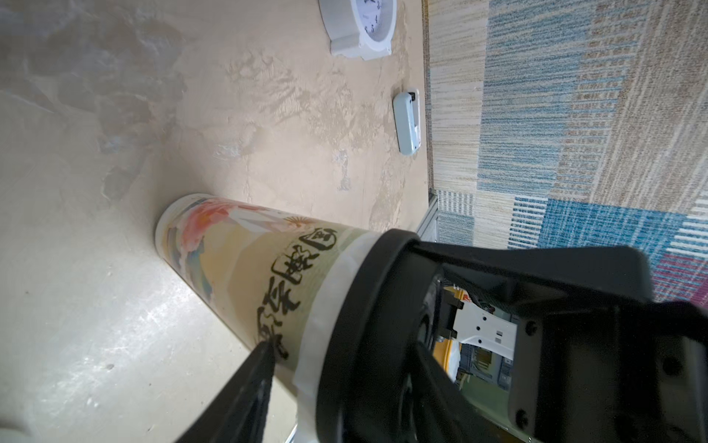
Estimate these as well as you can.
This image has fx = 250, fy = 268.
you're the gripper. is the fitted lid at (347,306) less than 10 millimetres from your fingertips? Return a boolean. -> false
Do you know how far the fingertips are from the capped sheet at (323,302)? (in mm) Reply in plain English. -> Straight-line range from the fingertips to the capped sheet at (323,302): 24 millimetres.
